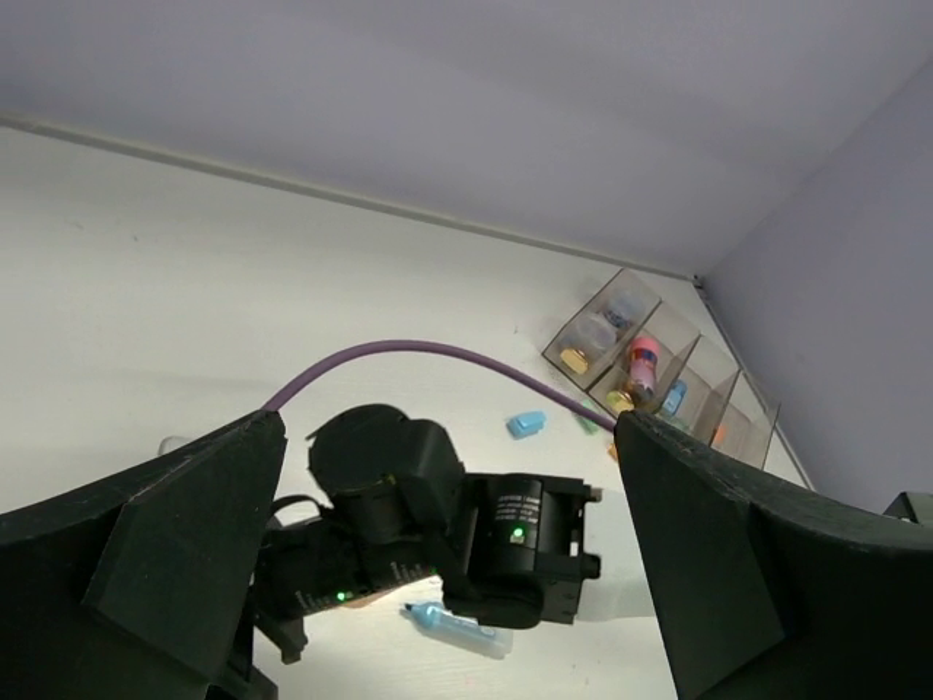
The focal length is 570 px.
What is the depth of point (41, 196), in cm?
57.9
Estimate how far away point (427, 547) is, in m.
0.306
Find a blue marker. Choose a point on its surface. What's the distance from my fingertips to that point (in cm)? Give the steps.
Where the fingertips would meet: pixel (448, 420), depth ~ 14.9 cm
Blue marker: pixel (464, 633), depth ~ 49.5 cm
Ahead = object depth - fingertip depth = 49.5 - 14.9 = 34.6 cm
Right of the fingertips ~ 0.0 cm
Down from the fingertips ~ 22.4 cm
Straight-line distance = sqrt(ahead**2 + right**2 + down**2) = sqrt(34.6**2 + 0.0**2 + 22.4**2) = 41.2 cm
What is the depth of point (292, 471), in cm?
52.4
